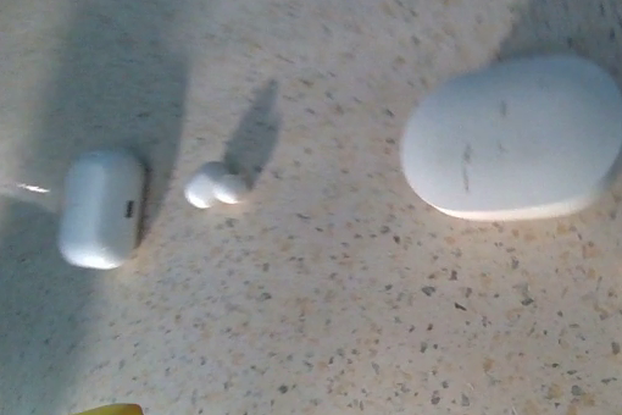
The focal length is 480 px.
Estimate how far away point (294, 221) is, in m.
0.188
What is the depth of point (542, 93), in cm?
11.9
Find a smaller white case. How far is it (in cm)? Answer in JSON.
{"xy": [101, 208], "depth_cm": 22.1}
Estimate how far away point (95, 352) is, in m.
0.246
